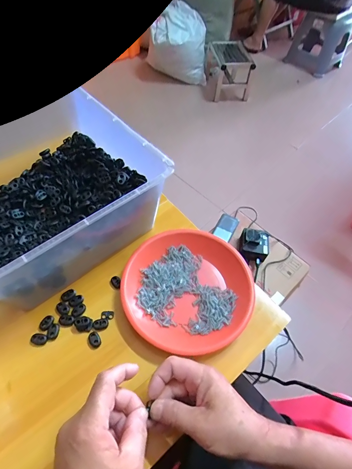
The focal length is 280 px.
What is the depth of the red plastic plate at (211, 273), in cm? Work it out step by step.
Opposite edges: (119, 292), (255, 292)
True size ≈ 20.6 cm
Size in the image = 255 − 119 = 136 px
Depth = focal length × true size ÷ size in the image = 280 × 20.6 ÷ 136 = 42.4 cm
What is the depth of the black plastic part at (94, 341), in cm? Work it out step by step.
Opposite edges: (94, 331), (94, 349)
True size ≈ 2.5 cm
Size in the image = 349 − 331 = 18 px
Depth = focal length × true size ÷ size in the image = 280 × 2.5 ÷ 18 = 38.9 cm
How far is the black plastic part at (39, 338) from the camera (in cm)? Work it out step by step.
Opposite edges: (30, 339), (47, 339)
True size ≈ 2.4 cm
Size in the image = 47 − 30 = 17 px
Depth = focal length × true size ÷ size in the image = 280 × 2.4 ÷ 17 = 39.5 cm
